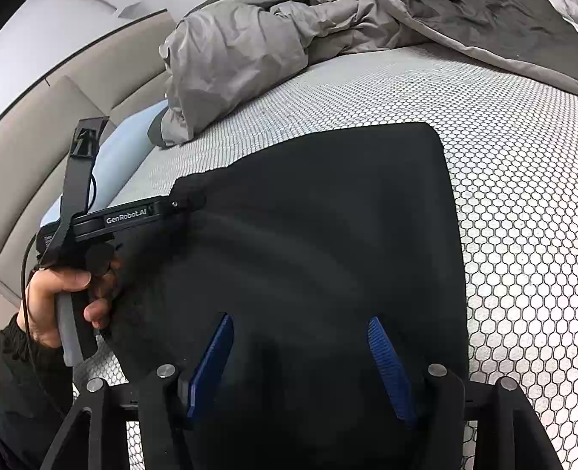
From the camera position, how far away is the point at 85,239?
0.167 metres

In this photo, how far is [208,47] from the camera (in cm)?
44.9

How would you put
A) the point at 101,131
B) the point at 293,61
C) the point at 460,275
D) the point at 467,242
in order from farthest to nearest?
1. the point at 293,61
2. the point at 101,131
3. the point at 467,242
4. the point at 460,275

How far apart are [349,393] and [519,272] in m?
0.129

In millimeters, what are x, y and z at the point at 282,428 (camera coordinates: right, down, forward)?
(-5, 98, 107)

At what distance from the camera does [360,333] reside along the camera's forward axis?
0.127m

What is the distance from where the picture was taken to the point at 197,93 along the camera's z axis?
504mm

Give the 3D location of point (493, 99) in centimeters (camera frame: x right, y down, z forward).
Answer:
(27.8, -19.5, 24.0)

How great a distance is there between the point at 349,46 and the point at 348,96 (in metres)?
0.389

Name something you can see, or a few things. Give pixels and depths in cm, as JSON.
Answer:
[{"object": "black pants", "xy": [310, 237], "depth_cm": 17.0}]

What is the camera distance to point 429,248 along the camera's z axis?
13.9 centimetres

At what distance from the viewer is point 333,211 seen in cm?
17.4

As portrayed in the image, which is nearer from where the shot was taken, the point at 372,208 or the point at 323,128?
the point at 372,208

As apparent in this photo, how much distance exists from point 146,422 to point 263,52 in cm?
67.2

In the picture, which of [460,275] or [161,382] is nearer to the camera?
[161,382]

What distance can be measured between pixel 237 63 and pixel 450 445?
666 mm

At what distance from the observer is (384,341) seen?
8.7 centimetres

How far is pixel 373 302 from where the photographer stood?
13.5 cm
